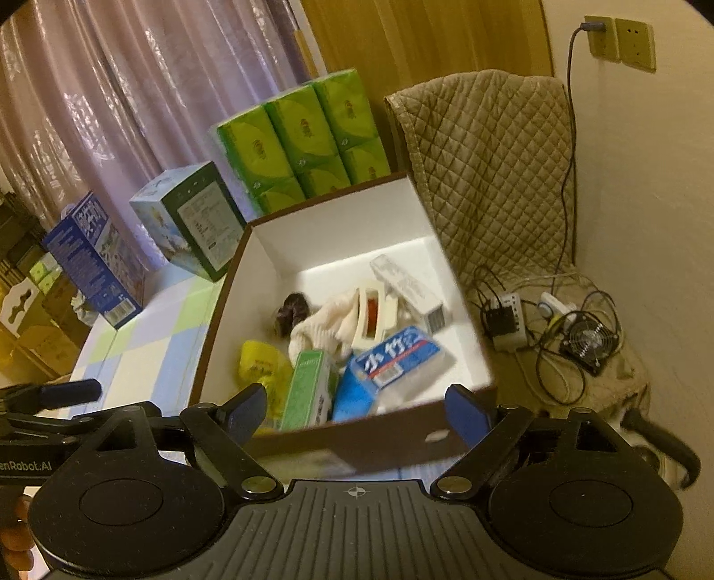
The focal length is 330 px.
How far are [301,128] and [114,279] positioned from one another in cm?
48.7

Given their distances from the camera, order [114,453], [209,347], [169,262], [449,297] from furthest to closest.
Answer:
[169,262] > [449,297] > [209,347] > [114,453]

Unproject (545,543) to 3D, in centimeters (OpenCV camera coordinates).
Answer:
(3.1, 3.8, 3.7)

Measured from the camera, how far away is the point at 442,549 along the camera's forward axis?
0.041 meters

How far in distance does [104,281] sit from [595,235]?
43.77 inches

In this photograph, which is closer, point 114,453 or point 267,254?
point 114,453

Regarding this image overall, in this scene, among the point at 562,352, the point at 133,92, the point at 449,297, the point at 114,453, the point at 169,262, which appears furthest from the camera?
the point at 133,92

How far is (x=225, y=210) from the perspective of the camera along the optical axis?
0.575 meters

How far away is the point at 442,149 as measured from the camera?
1.924ft

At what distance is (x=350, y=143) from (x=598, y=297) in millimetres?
682

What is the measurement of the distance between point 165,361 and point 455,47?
797 mm

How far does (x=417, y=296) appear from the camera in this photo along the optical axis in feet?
1.228

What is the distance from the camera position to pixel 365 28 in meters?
0.457

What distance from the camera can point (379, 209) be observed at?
46.3 centimetres

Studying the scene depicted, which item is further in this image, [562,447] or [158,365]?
[158,365]

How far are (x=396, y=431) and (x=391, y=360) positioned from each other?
0.111 metres

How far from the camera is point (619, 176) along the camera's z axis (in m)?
0.480

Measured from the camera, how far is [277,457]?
0.824ft

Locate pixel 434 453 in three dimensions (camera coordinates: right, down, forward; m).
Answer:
(0.069, 0.126, 0.264)

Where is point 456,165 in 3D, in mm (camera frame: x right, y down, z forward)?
(201, -283, 602)

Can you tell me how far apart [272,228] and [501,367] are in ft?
1.730

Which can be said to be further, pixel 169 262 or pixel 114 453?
pixel 169 262

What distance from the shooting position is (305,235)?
19.21 inches
